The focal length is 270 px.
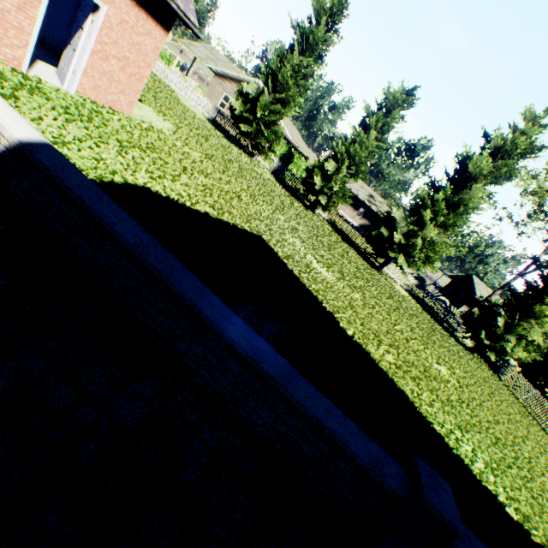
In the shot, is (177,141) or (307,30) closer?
(177,141)

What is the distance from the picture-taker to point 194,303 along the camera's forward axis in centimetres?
263

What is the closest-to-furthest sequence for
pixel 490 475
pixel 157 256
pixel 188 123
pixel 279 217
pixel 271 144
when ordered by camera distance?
pixel 157 256
pixel 490 475
pixel 279 217
pixel 188 123
pixel 271 144

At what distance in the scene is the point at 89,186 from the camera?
111 inches

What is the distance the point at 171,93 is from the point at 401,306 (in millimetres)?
21854

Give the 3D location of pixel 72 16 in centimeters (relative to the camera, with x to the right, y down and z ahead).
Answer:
(-639, -816, 869)

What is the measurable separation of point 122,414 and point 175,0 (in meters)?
10.1

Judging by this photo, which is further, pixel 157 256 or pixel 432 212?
pixel 432 212

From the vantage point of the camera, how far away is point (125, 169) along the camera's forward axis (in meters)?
5.74

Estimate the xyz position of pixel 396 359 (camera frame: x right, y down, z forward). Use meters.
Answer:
(3.59, 2.49, 8.00)

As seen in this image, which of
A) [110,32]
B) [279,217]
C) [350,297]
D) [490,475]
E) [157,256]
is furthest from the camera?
[279,217]

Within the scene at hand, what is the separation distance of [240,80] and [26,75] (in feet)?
96.7

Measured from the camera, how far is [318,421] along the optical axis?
256 cm

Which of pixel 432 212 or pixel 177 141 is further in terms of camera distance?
pixel 432 212

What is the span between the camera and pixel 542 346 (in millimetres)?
18688

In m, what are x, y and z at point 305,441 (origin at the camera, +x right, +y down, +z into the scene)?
(0.31, 1.64, 2.68)

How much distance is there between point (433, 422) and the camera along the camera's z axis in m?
6.36

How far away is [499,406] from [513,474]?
6980 millimetres

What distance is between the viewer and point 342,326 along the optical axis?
7.21 meters

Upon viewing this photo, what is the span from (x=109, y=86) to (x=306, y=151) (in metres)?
40.3

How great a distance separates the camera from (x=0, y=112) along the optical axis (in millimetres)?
2822

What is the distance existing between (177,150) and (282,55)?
14.9 meters

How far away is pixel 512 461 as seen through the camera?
312 inches
